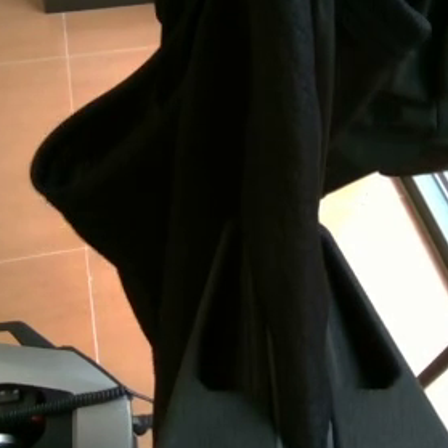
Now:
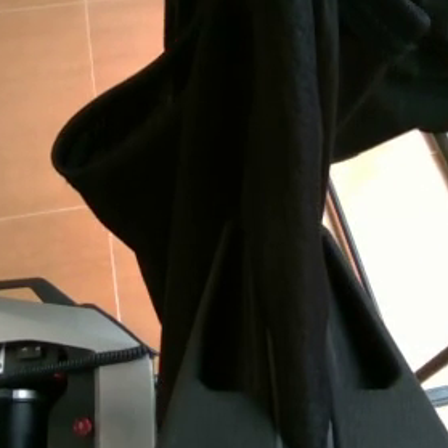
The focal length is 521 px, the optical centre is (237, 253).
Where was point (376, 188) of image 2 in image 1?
[351, 227]
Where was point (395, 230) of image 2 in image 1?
[367, 270]
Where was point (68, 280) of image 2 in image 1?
[47, 323]
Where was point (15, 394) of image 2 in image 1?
out of view
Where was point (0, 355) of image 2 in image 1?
out of view
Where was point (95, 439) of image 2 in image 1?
out of view
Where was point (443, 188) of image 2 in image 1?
[412, 229]
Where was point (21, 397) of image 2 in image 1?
out of view
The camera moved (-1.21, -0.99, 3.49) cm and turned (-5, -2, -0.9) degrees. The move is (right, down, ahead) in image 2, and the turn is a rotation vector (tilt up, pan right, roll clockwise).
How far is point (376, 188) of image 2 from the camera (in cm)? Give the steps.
Match in image 1: (351, 227)
Lens distortion: small
With the camera's turn undone = (351, 227) rotated by (5, 2, 0.9) degrees = (372, 183)
Disparity in y = 183 - 188 = -5 px, too small to triangulate
Depth by eye ≈ 140.8 cm
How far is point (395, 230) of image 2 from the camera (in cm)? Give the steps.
Match in image 1: (367, 270)
Lens distortion: small
With the camera's turn undone = (367, 270) rotated by (5, 2, 0.9) degrees = (387, 227)
Disparity in x = 387 - 395 = -8 px, too small to triangulate
Depth by eye ≈ 135.3 cm
